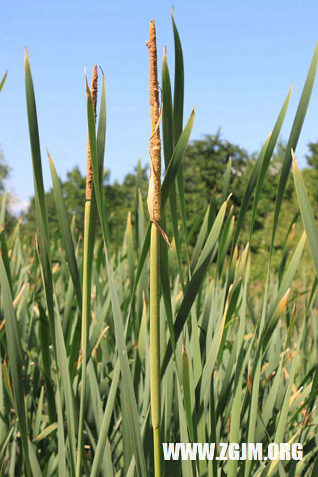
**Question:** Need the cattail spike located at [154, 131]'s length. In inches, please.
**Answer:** 7.9 inches.

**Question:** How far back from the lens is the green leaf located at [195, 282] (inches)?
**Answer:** 29.5 inches.

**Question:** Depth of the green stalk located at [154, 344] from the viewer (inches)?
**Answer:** 27.6 inches.

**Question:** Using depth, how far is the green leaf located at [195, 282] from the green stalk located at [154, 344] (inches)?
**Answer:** 3.5 inches.

